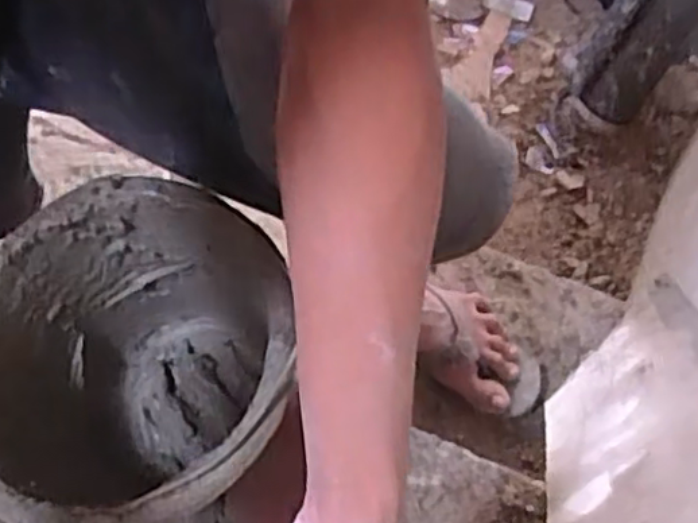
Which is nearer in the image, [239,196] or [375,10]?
[375,10]

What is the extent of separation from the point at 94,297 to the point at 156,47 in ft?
0.81

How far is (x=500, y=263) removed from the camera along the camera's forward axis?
3.469 feet

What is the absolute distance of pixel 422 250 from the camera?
17.34 inches

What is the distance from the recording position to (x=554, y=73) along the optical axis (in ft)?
5.00

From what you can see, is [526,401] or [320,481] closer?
[320,481]

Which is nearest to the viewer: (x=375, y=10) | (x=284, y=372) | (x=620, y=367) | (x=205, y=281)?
(x=375, y=10)

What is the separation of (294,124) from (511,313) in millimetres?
648

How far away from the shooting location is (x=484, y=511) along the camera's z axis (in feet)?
2.25

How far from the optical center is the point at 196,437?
2.266 ft

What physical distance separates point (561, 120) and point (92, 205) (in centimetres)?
104.1

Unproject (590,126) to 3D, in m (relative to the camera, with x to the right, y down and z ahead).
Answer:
(0.401, -0.223, 1.448)

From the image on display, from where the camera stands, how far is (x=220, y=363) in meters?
0.72

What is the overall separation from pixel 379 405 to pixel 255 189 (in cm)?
19.9

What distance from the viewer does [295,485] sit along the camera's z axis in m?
0.68

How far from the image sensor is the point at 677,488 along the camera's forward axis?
0.55 m

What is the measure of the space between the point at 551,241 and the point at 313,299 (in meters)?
1.03

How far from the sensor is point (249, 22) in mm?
490

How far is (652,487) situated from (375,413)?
0.26m

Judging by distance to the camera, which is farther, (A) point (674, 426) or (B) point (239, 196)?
(A) point (674, 426)

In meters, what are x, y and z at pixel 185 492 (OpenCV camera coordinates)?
(-0.102, 0.144, 0.522)

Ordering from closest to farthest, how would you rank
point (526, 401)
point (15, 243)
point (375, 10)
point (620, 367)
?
point (375, 10)
point (15, 243)
point (620, 367)
point (526, 401)

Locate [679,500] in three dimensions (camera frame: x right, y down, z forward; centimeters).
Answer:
(20.6, 14.9, 52.8)
